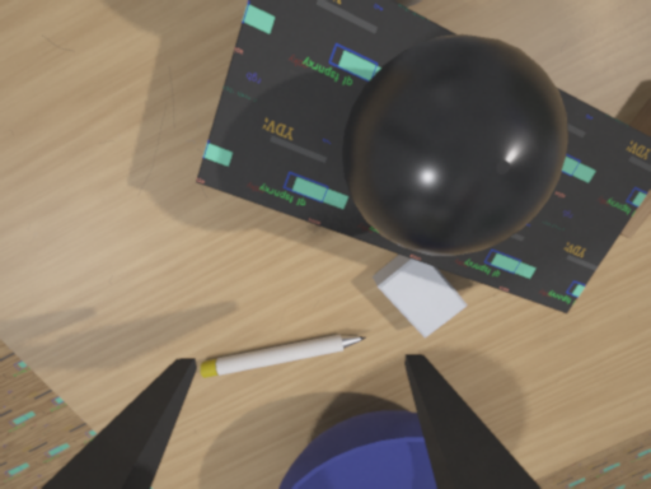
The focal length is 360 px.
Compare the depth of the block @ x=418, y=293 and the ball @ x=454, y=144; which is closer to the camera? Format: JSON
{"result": "ball"}
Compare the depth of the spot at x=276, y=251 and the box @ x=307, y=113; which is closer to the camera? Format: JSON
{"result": "box @ x=307, y=113"}
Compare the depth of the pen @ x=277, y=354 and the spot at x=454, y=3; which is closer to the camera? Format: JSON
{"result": "spot at x=454, y=3"}
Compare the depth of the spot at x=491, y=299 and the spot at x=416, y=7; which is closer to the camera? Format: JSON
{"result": "spot at x=416, y=7"}
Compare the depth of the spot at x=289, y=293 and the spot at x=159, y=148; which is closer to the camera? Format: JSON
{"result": "spot at x=159, y=148"}
